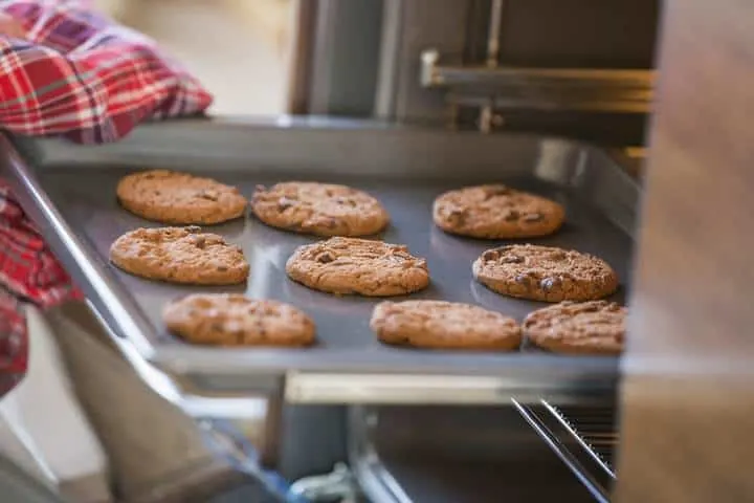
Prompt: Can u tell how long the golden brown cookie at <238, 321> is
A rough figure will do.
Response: 8 cm

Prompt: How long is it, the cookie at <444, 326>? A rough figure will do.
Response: 8 cm

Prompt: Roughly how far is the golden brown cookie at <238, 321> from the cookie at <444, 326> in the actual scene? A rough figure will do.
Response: 11 cm

